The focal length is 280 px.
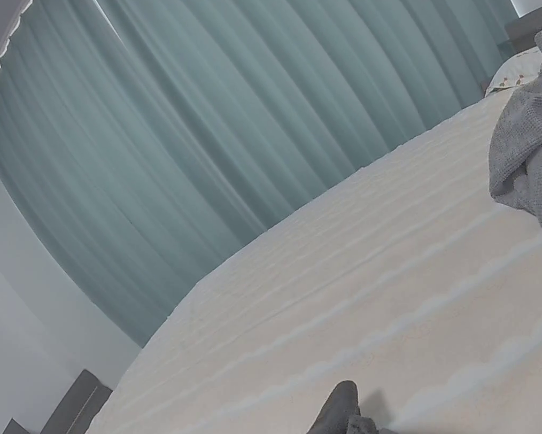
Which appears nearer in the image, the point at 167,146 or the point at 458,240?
the point at 458,240

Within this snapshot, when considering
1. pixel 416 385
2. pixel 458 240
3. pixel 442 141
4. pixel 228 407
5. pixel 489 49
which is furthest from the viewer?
pixel 489 49

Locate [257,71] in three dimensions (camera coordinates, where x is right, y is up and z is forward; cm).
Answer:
(-9.8, 70.9, 137.8)

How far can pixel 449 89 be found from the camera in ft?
3.707

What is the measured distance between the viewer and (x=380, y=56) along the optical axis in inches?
47.16

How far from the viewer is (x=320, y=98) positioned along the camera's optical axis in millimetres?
1324

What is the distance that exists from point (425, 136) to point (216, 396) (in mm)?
899

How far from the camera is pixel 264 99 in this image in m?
1.401

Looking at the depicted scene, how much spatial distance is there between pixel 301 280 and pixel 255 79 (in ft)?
4.085

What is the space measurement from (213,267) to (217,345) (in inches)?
53.37

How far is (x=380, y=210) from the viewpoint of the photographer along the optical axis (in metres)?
0.457

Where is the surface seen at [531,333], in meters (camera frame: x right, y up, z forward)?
(0.141, -0.058, 0.097)

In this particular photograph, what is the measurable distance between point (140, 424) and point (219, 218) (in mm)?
1277

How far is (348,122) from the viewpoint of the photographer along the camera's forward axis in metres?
1.313

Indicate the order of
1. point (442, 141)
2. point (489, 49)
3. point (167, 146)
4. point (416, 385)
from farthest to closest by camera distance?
1. point (167, 146)
2. point (489, 49)
3. point (442, 141)
4. point (416, 385)

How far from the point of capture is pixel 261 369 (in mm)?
282

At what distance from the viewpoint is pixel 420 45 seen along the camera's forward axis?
44.43 inches

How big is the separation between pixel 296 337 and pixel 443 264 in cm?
17.5

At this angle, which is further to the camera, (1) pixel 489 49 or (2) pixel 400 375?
(1) pixel 489 49

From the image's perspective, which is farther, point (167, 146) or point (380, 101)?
point (167, 146)

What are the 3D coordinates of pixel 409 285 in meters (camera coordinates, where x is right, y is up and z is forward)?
(0.123, -0.059, 0.222)

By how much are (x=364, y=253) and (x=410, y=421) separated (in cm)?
25.4

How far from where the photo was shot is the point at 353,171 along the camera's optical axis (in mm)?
1366
